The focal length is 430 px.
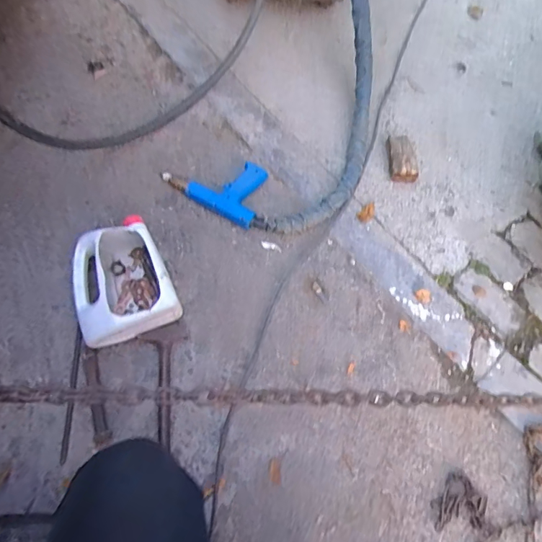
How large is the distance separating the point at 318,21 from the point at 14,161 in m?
0.946

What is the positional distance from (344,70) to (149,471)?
3.594 ft

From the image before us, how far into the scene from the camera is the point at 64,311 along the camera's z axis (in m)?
0.894

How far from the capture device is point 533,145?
1.100 meters

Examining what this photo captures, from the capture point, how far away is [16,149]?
105.5 cm

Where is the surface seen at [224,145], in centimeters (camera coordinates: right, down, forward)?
(-11.8, -32.2, 110.5)

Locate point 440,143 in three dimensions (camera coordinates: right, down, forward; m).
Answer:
(0.443, -0.335, 1.098)

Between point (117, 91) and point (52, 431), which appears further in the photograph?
point (117, 91)

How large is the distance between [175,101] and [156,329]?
0.622 meters

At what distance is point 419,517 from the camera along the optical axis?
0.772 m

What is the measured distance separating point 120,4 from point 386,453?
1402 millimetres

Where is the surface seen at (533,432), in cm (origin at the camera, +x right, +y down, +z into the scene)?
(50.1, 30.7, 82.2)

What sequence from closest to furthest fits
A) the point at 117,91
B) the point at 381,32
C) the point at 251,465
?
the point at 251,465, the point at 117,91, the point at 381,32

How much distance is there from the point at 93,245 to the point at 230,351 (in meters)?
0.350

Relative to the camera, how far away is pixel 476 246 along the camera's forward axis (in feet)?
3.233

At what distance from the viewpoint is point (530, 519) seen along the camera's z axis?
0.774 meters

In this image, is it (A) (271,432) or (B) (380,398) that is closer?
(B) (380,398)

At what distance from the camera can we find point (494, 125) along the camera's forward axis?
3.685 feet

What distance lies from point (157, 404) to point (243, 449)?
0.578 feet

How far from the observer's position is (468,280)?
0.952m

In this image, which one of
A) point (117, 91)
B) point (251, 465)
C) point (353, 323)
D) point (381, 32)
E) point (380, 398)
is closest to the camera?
point (380, 398)

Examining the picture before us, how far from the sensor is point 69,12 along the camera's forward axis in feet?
4.070
